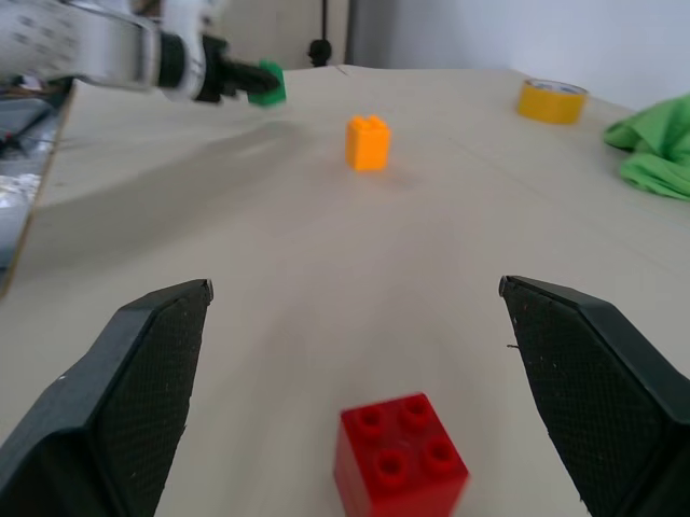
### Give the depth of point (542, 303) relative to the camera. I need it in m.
0.085 m

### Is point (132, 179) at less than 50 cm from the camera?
yes

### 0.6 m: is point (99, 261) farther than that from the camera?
no

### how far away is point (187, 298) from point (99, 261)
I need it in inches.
8.0 in

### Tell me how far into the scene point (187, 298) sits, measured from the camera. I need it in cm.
8.7 cm

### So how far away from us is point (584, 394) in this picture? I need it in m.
0.071 m

